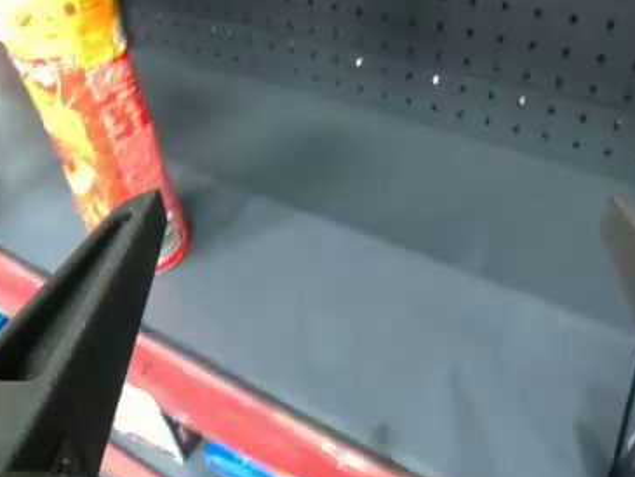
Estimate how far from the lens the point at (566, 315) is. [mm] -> The z-distance from the camera to the point at (566, 315) is 345 mm.
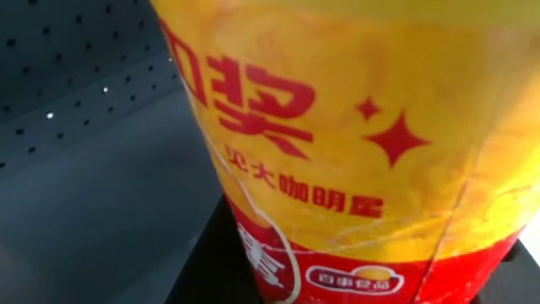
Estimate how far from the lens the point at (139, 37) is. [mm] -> The z-distance from the camera to the point at (139, 37) is 369 mm.
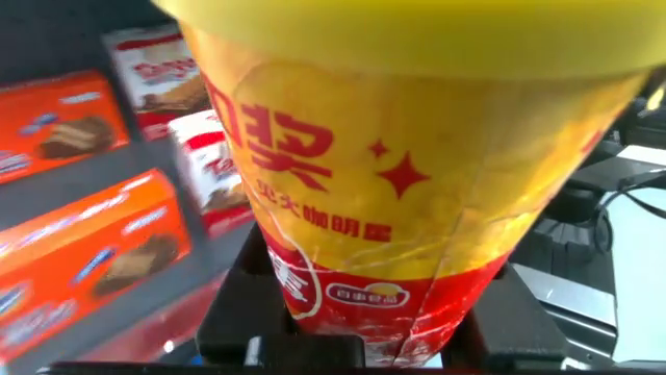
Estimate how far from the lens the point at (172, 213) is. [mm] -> The z-distance from the camera to the point at (172, 213) is 309 mm.
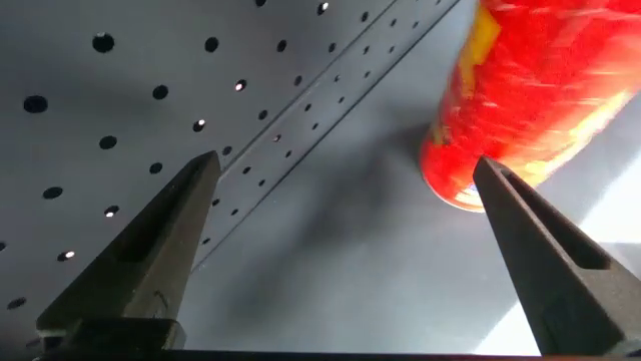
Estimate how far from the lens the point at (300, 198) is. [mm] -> The z-distance from the camera to the point at (300, 198) is 209 mm.
